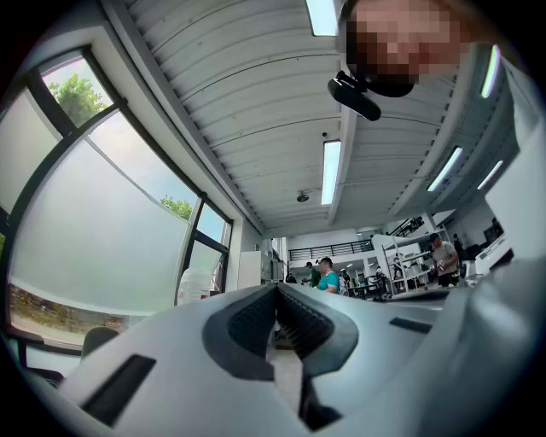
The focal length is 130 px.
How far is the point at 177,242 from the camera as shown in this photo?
1428mm

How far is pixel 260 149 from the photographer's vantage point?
64.69 inches

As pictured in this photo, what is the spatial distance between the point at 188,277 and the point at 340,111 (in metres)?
2.292

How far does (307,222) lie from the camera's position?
11.299 feet

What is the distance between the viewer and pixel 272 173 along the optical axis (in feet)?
6.638

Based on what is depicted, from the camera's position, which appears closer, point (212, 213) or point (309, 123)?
point (309, 123)

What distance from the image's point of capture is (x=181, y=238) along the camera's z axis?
4.895 ft

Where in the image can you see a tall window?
(103,223)

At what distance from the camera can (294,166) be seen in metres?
1.907

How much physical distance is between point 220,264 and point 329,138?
2.666 meters

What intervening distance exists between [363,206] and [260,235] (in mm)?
2817

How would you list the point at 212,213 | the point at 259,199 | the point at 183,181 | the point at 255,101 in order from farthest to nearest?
1. the point at 259,199
2. the point at 212,213
3. the point at 183,181
4. the point at 255,101

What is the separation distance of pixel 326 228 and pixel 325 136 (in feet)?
7.677

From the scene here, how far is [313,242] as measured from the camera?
5041mm

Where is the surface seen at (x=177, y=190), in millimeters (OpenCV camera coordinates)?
(-1310, -404, 1499)

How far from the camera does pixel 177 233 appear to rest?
144.9 cm

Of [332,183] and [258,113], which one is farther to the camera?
[332,183]

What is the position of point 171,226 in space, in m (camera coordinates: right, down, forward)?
(-1.270, 0.077, 1.360)
